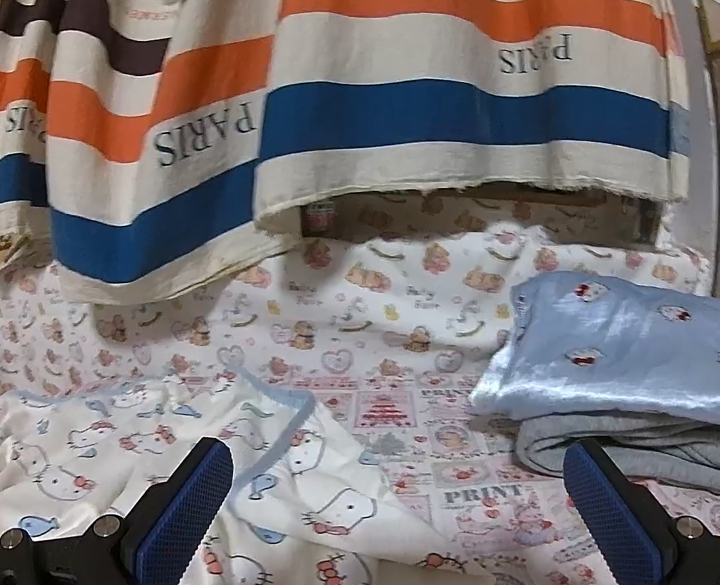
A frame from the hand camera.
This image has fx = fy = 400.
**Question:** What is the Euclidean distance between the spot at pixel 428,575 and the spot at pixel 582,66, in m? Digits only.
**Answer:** 0.471

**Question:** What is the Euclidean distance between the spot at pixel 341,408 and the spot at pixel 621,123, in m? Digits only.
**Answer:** 0.418

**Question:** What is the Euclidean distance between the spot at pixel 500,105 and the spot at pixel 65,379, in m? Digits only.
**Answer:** 0.714

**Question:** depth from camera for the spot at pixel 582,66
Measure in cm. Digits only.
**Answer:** 33.2

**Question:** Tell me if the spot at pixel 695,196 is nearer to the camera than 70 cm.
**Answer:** yes

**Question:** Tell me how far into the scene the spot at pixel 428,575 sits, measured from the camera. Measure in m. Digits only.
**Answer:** 0.161

